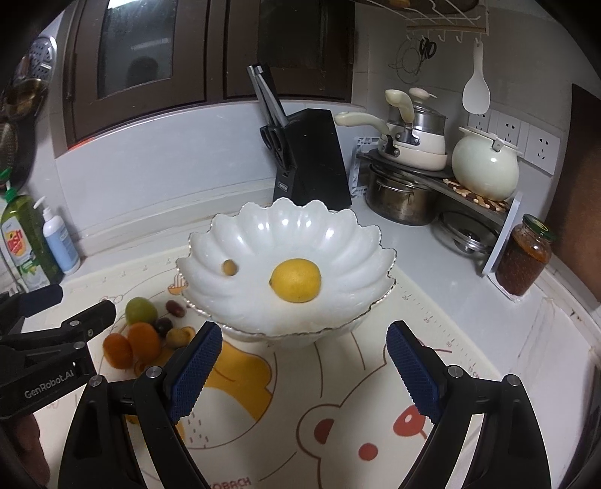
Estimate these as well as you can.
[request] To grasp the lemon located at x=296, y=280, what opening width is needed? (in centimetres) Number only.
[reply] 6.5
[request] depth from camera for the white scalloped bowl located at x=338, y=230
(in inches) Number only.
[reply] 15.1
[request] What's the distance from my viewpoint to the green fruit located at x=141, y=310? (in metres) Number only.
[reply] 0.237
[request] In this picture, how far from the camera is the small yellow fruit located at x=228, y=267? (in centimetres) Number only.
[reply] 34.2
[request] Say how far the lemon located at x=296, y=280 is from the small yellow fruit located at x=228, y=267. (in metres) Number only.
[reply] 0.123
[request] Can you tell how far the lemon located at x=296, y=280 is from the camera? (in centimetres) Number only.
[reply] 28.1
